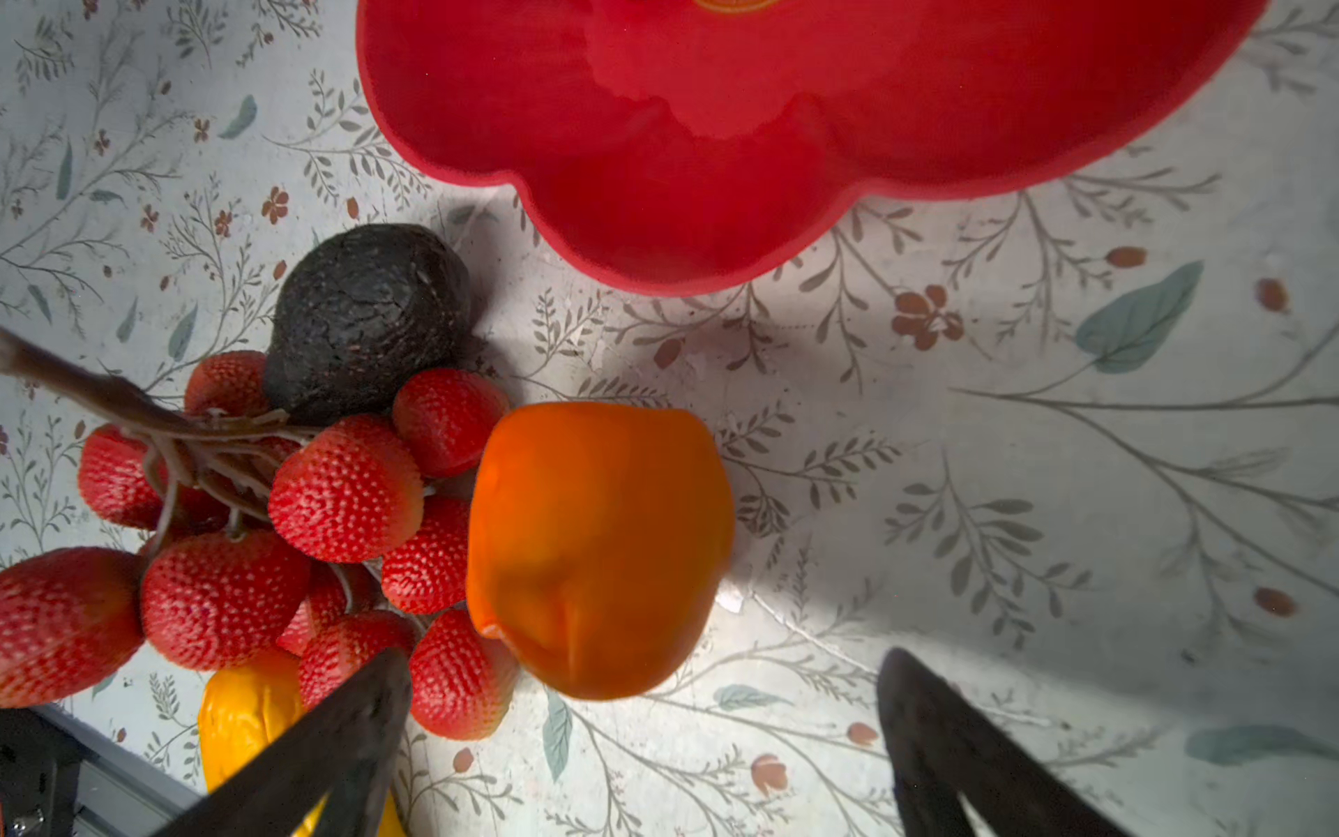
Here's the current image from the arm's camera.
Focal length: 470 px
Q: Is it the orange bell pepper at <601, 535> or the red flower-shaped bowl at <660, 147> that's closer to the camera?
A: orange bell pepper
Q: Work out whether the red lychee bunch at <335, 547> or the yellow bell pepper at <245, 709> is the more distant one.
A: yellow bell pepper
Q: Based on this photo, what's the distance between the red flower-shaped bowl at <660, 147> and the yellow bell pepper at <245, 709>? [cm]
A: 23.1
